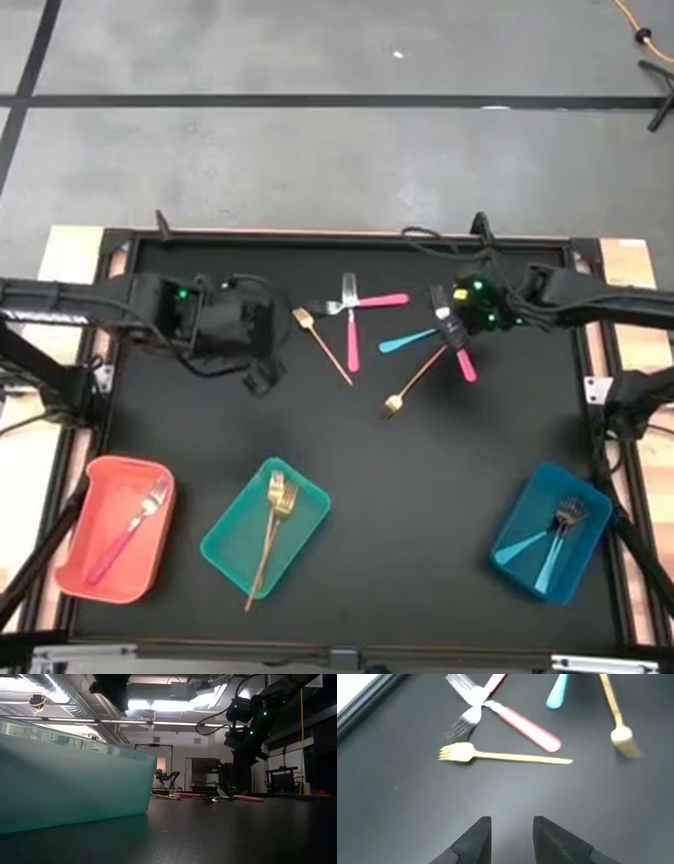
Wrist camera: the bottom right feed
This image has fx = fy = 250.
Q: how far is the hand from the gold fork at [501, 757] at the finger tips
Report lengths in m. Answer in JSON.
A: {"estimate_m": 0.250}
